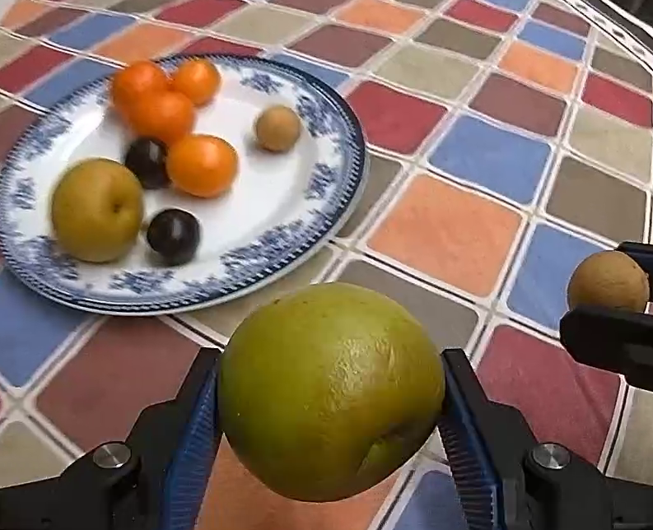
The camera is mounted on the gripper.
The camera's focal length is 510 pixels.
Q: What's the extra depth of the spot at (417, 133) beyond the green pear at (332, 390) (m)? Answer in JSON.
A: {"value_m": 0.215}
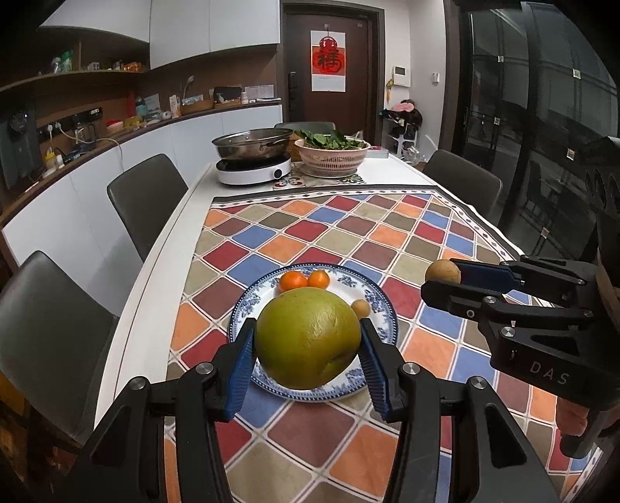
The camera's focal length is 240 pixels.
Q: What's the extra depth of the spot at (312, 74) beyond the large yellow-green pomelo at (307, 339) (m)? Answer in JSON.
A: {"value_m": 1.601}
